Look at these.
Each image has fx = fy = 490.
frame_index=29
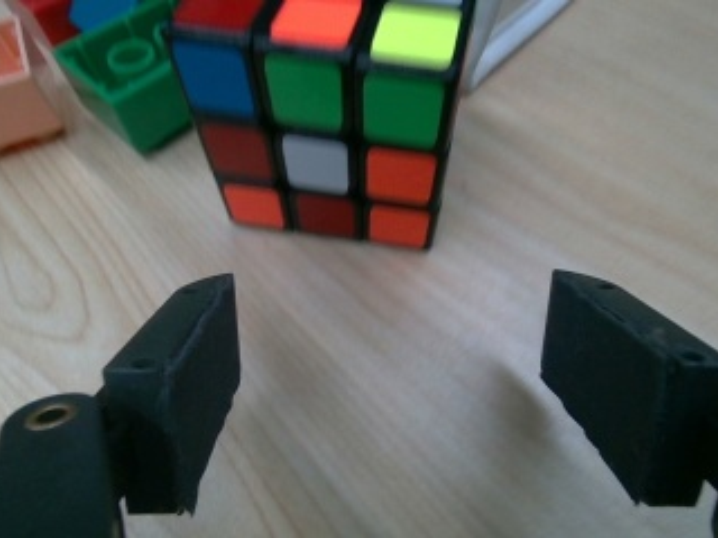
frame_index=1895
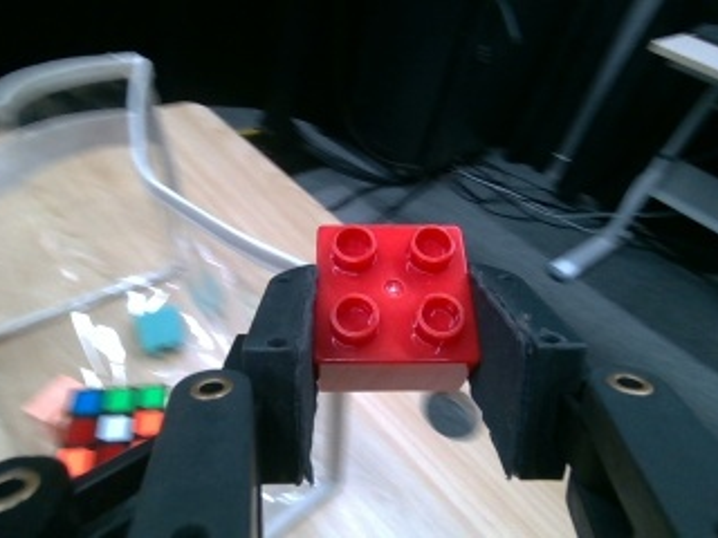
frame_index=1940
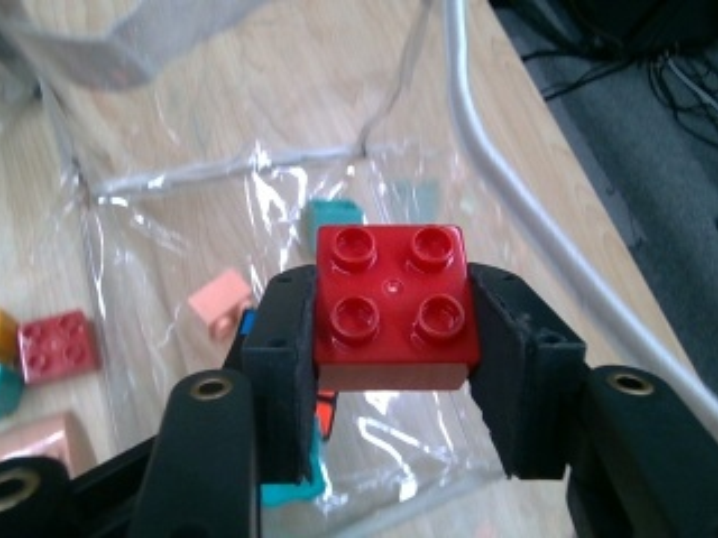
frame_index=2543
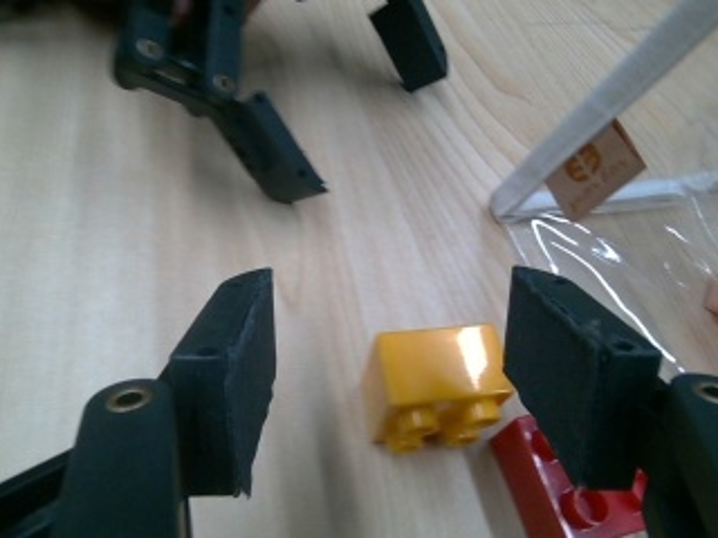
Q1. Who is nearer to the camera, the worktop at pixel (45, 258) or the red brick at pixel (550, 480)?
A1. The red brick sits closer.

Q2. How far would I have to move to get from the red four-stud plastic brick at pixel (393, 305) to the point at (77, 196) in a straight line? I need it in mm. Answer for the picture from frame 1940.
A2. My estimate is 280 mm.

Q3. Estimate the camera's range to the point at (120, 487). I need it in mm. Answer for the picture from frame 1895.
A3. Looks like 61 mm.

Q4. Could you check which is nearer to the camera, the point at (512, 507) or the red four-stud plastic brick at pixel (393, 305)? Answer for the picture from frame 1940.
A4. The red four-stud plastic brick at pixel (393, 305), it seems.

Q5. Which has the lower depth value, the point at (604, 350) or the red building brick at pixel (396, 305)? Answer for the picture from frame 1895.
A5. It's the red building brick at pixel (396, 305).

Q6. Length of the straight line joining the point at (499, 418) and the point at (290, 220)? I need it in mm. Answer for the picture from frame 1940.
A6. Around 268 mm.

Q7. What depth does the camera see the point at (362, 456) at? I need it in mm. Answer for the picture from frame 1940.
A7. 286 mm, roughly.

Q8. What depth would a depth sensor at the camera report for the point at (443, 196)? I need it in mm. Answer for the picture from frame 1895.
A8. It's roughly 1823 mm from the lens.

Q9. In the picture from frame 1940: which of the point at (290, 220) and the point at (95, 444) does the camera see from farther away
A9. The point at (290, 220) is the more distant one.

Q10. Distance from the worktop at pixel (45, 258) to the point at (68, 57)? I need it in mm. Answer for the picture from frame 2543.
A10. My estimate is 112 mm.

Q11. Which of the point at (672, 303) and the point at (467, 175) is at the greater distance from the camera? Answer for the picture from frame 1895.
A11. I'd go with the point at (467, 175).

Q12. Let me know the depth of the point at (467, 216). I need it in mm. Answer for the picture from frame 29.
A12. I'd estimate 137 mm.

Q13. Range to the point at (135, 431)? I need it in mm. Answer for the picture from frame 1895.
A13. 279 mm.

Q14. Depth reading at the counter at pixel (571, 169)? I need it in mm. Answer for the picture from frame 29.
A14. Approximately 146 mm.

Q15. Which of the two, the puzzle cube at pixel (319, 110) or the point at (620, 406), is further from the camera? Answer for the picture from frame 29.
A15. The puzzle cube at pixel (319, 110), by depth.

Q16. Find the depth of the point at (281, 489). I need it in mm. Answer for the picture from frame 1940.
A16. Its depth is about 198 mm.

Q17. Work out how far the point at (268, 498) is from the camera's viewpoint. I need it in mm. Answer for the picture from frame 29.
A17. Maybe 100 mm.

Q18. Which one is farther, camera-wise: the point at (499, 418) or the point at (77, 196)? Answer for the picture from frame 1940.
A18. The point at (77, 196) is more distant.

